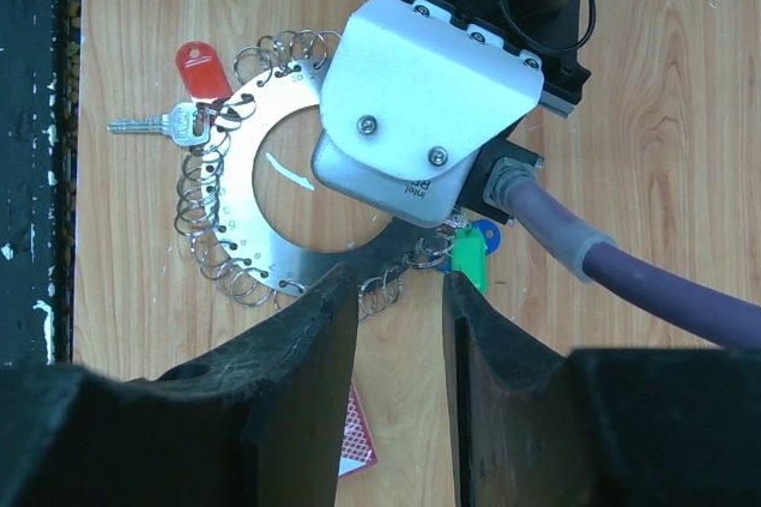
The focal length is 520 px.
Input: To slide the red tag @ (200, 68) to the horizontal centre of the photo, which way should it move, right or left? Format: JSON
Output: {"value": "right"}
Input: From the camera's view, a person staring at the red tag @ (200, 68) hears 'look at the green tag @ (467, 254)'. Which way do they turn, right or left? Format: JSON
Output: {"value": "right"}
